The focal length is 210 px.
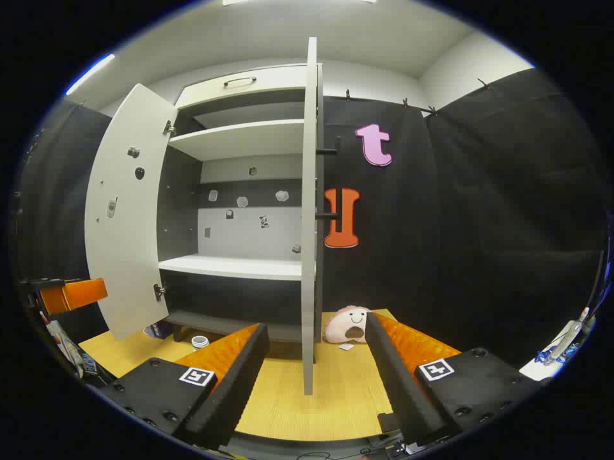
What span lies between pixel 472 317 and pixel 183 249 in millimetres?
1343

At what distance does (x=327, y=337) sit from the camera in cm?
62.7

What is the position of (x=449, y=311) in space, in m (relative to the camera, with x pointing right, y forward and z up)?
(0.757, 0.806, -0.488)

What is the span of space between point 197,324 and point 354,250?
749mm

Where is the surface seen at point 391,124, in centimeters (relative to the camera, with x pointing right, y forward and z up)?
(47.0, 92.6, 67.8)

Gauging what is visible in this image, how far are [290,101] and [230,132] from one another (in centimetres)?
23.6

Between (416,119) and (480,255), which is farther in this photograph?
(416,119)

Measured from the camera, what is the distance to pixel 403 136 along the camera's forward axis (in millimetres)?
924

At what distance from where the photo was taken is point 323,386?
1.297 ft

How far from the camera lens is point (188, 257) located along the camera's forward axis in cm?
63.4

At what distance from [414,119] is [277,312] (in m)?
1.35

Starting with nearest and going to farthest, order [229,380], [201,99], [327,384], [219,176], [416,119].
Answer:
[229,380] → [327,384] → [201,99] → [219,176] → [416,119]

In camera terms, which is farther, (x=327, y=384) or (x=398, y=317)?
(x=398, y=317)

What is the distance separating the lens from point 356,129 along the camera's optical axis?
36.36 inches

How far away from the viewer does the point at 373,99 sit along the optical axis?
92.5cm

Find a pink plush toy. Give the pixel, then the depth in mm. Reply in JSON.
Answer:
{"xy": [350, 325], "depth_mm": 611}

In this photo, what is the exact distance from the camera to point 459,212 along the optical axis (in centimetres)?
82.4

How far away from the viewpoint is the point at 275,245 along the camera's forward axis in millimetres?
755
